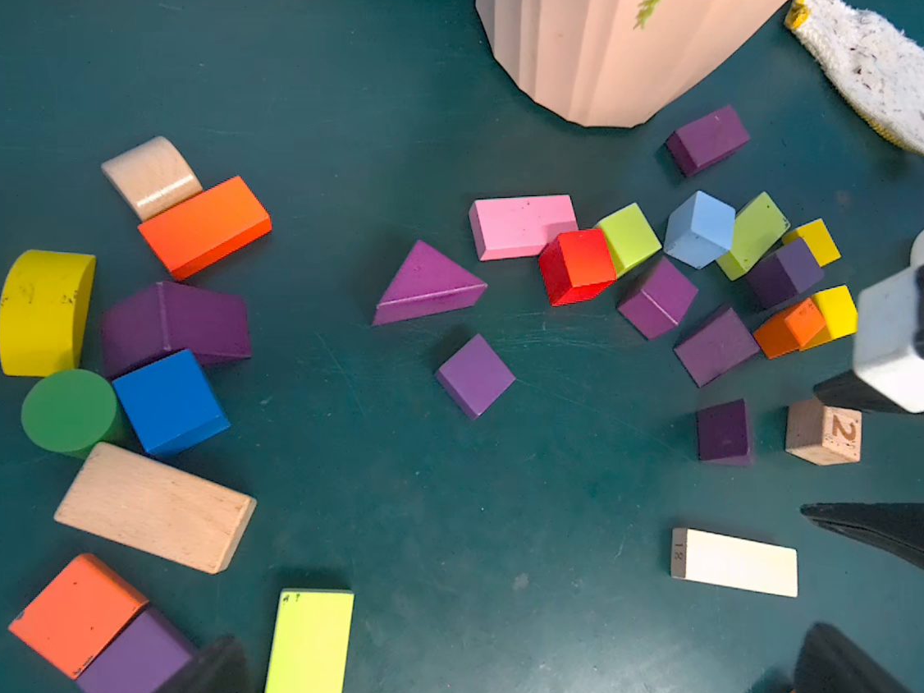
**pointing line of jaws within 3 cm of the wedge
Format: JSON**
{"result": false}

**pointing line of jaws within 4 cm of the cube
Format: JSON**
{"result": false}

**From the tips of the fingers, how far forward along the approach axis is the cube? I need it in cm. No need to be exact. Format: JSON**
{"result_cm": 18}

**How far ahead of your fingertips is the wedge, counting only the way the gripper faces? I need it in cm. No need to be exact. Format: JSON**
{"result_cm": 19}

